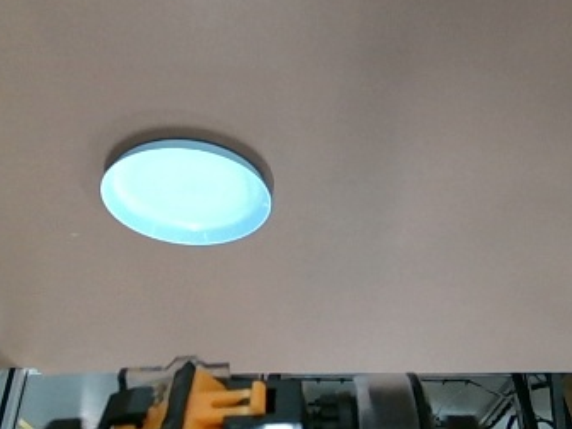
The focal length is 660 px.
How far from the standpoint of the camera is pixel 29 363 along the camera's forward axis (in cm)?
119.9

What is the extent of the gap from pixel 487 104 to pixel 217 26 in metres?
0.265

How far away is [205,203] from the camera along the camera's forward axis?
29.88 inches

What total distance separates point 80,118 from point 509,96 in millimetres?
411

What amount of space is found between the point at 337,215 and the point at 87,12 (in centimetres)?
37.0

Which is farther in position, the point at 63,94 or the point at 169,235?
the point at 169,235

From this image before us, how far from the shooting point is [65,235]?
2.719 ft

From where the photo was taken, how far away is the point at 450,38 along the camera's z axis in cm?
54.9

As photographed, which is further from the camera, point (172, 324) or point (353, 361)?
point (353, 361)

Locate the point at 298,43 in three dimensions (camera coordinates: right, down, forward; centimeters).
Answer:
(1.1, -14.6, 55.8)

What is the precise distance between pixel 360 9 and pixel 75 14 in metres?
0.232

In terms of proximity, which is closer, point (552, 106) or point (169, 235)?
point (552, 106)

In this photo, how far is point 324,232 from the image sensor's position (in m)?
0.811

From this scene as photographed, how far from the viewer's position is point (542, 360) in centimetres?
116.1

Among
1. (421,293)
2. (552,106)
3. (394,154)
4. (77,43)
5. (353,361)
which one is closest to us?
(77,43)

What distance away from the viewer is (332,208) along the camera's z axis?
767mm

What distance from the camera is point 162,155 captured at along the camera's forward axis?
68.5 cm

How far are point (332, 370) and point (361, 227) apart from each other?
488mm

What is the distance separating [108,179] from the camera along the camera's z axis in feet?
2.326

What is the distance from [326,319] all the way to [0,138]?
549 millimetres

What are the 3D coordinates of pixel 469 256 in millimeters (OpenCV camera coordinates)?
(239, 54, 854)

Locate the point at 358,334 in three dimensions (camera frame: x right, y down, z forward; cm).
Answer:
(11.8, 19.4, 107.2)

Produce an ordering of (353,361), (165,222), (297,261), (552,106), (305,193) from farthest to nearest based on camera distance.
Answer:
(353,361) → (297,261) → (165,222) → (305,193) → (552,106)
